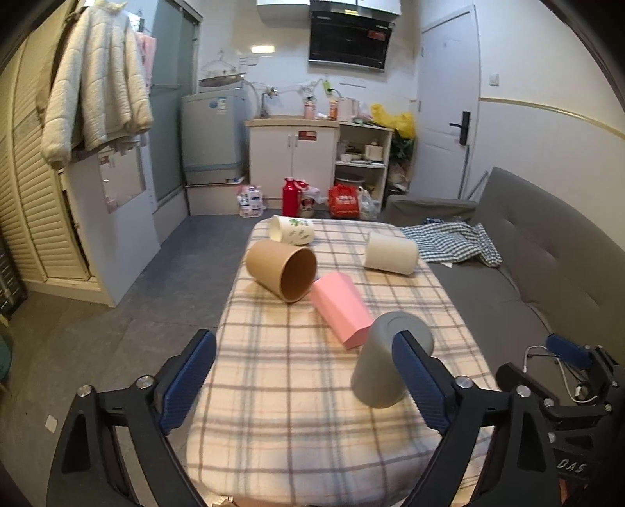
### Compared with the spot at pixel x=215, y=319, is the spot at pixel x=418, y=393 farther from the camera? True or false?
false

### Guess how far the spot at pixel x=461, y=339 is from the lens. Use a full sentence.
Measured from the camera, the spot at pixel x=461, y=339 is 0.312 metres away.

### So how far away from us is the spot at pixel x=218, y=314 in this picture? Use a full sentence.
The distance between the lens and the spot at pixel x=218, y=314 is 1.032 metres.

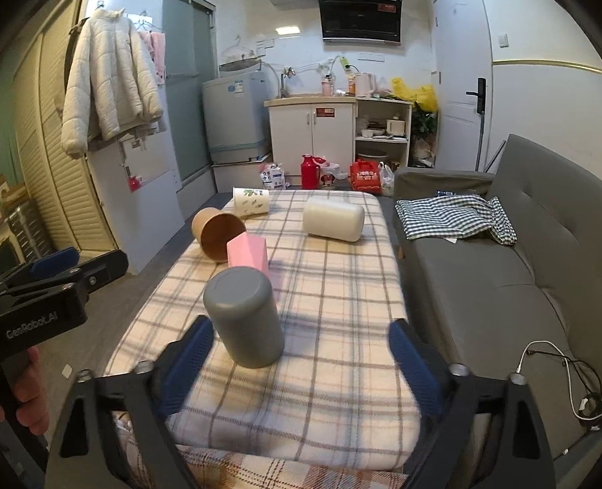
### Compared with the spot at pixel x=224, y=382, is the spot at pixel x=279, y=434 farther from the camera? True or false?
false

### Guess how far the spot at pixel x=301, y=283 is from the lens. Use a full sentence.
Measured from the camera, the spot at pixel x=301, y=283 is 0.356 metres away.

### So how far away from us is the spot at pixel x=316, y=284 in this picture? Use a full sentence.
The distance between the lens and the spot at pixel x=316, y=284 is 0.353 metres.

